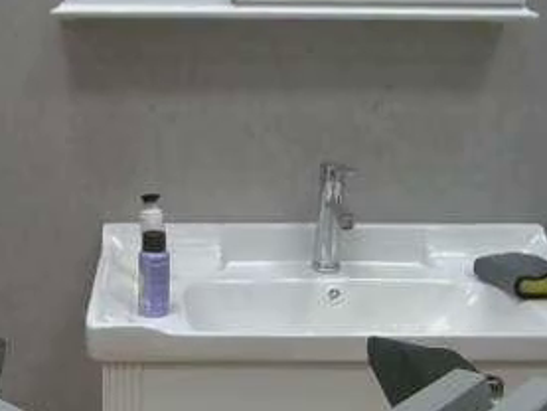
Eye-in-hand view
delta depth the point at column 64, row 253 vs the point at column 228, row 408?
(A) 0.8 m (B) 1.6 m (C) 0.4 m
(C) 0.4 m
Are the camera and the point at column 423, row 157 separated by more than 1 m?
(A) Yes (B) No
(A) Yes
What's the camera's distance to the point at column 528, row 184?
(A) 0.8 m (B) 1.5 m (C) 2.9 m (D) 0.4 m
(B) 1.5 m
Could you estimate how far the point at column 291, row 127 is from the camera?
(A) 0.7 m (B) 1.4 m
(B) 1.4 m
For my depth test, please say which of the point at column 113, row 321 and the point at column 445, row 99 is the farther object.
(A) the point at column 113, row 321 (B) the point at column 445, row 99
(B) the point at column 445, row 99
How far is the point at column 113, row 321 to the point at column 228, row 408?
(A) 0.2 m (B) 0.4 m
(A) 0.2 m
